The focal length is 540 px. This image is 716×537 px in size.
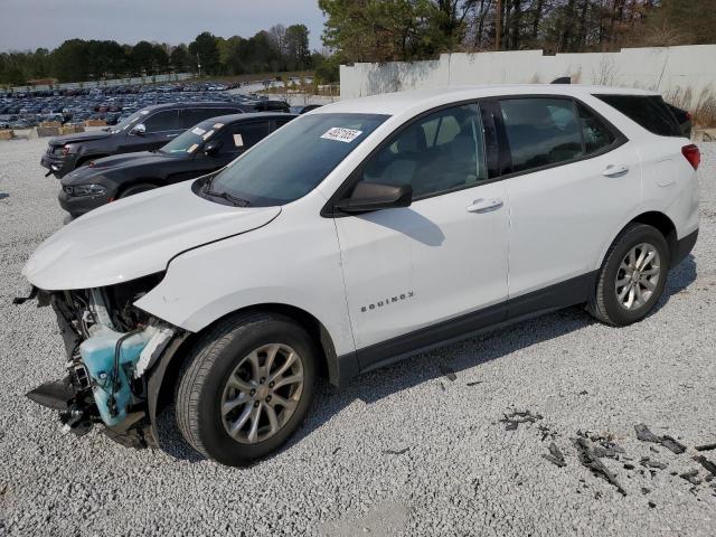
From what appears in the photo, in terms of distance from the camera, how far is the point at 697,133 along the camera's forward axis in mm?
15211

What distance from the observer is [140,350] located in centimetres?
262

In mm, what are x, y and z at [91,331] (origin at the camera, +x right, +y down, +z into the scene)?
(-1384, 328, 2818)

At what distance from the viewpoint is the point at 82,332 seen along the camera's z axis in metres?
2.98

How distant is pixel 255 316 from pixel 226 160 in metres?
5.58

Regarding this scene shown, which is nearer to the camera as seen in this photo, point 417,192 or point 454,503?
point 454,503

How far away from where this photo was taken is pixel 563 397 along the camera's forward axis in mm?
3273

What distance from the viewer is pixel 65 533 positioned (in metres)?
2.45

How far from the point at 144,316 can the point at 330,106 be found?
2.00 meters

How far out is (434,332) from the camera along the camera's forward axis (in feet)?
10.5

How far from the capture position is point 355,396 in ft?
11.3

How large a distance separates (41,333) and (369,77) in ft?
108

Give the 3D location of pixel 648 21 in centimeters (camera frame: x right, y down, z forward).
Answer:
(1630, -1385, 3052)

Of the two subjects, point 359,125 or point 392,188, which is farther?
point 359,125

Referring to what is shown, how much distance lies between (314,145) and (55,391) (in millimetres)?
2039

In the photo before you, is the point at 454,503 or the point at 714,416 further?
the point at 714,416

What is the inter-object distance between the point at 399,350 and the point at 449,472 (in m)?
0.72

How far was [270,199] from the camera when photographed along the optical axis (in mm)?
3000

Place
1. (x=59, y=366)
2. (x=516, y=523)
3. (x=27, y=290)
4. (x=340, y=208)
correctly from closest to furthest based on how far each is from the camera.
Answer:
(x=516, y=523) < (x=340, y=208) < (x=59, y=366) < (x=27, y=290)

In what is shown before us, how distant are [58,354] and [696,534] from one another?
410cm

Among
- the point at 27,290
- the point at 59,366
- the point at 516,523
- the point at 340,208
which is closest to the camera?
the point at 516,523

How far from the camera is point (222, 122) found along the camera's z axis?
8.05 meters

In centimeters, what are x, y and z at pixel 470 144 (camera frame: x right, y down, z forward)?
(69, -76, 332)
